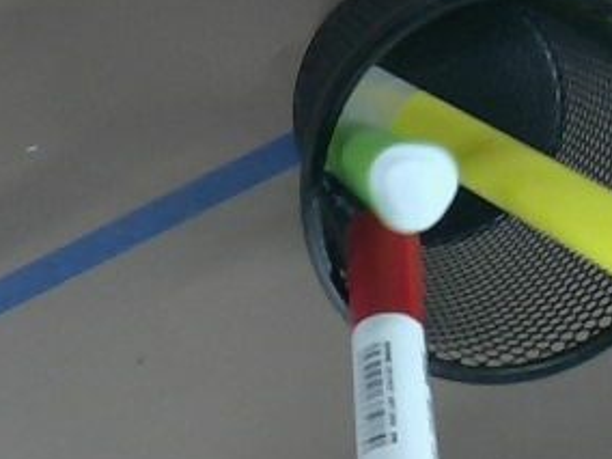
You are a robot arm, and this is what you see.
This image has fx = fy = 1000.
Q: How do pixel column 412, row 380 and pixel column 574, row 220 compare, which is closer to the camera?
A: pixel column 412, row 380
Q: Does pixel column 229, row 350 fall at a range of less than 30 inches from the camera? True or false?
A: True.
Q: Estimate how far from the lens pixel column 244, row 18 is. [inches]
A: 11.6
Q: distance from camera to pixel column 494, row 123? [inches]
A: 12.0
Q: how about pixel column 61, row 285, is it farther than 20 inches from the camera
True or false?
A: False.
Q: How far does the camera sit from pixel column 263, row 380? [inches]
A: 12.9
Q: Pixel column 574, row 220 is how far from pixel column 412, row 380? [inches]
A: 2.4
